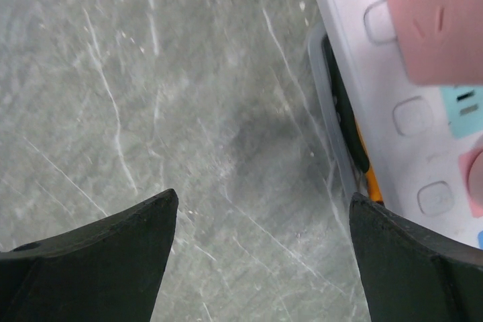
Query: To keep a napkin apart from the white power strip, which side of the photo, left or right, should it be placed on?
Result: left
Query: If the camera turned toward the white power strip and badly overshot, from which edge of the view would the white power strip leave, left or right?
Result: left
